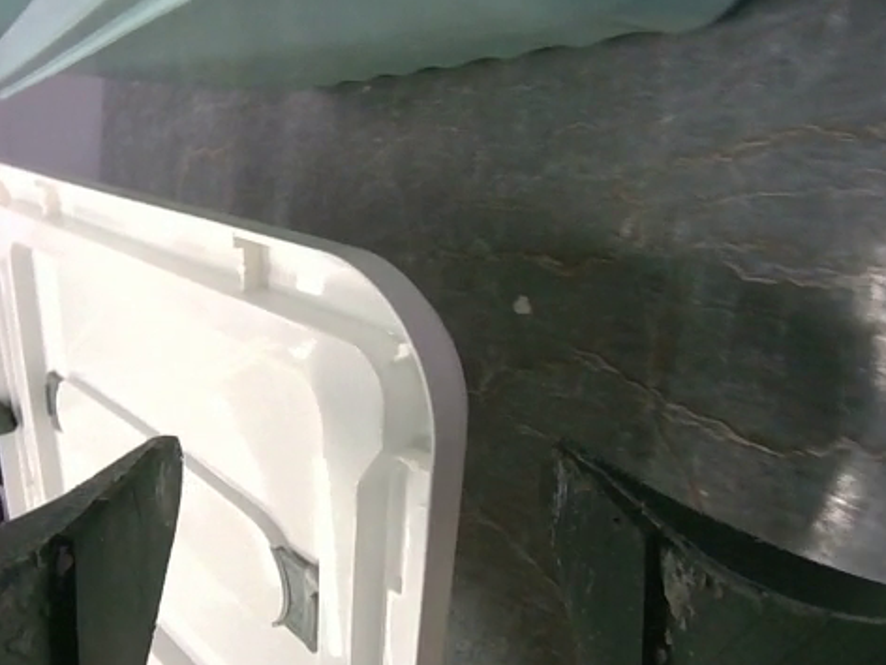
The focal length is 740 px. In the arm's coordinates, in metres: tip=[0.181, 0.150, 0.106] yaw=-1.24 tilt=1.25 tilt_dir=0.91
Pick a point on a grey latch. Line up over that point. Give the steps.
Grey latch: pixel (299, 572)
Where the gripper would land: (360, 450)
Error right in the picture ≈ -0.057 m
Error up in the picture ≈ -0.039 m
Picture right, in the arm's axes = (cos(yaw), sin(yaw)) = (cos(-1.24), sin(-1.24)) = (0.325, -0.946)
Picture up, in the arm's axes = (-sin(yaw), cos(yaw)) = (0.946, 0.325)
Move = error right * picture right + error up * picture up = -0.057 * (0.325, -0.946) + (-0.039) * (0.946, 0.325) = (-0.055, 0.041) m
Target = tip + move = (0.181, 0.150) + (-0.055, 0.041) = (0.126, 0.191) m
Length of the move = sqrt((-0.055)^2 + 0.041^2) = 0.069 m
Lined up before moving (within 0.02 m)? 0.069 >= 0.02, so no
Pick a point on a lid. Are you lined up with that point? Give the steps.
Lid: pixel (269, 346)
Where the gripper would land: (360, 450)
Error right in the picture ≈ -0.041 m
Error up in the picture ≈ 0.023 m
Picture right, in the arm's axes = (cos(yaw), sin(yaw)) = (cos(-1.24), sin(-1.24)) = (0.325, -0.946)
Picture up, in the arm's axes = (-sin(yaw), cos(yaw)) = (0.946, 0.325)
Move = error right * picture right + error up * picture up = -0.041 * (0.325, -0.946) + 0.023 * (0.946, 0.325) = (0.008, 0.046) m
Target = tip + move = (0.181, 0.150) + (0.008, 0.046) = (0.189, 0.196) m
Length of the move = sqrt(0.008^2 + 0.046^2) = 0.047 m
Lined up (within 0.02 m)? 0.047 >= 0.02, so no
